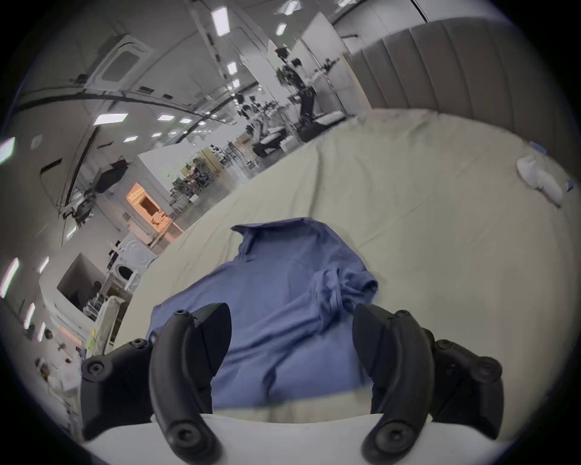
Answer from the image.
nearer the camera? pixel (298, 285) or pixel (286, 199)
Pixel (298, 285) is nearer the lens.
If you measured straight from pixel (361, 148) to pixel (348, 317) with a ruler, what would you get?
It's about 50 centimeters.
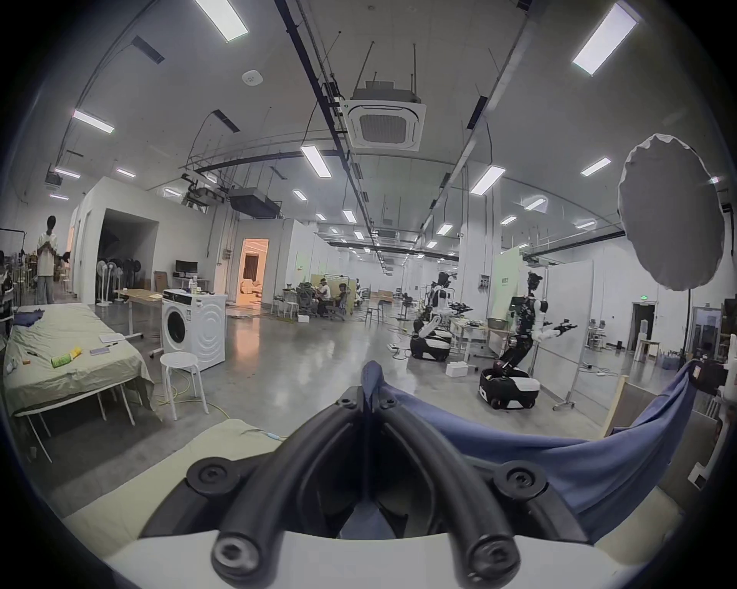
nearer the camera? pixel (190, 325) or pixel (340, 182)
Pixel (190, 325) is nearer the lens.
If you measured straight from pixel (456, 132) to pixel (252, 252) with a ruler, what would you get?
It's about 740 centimeters.
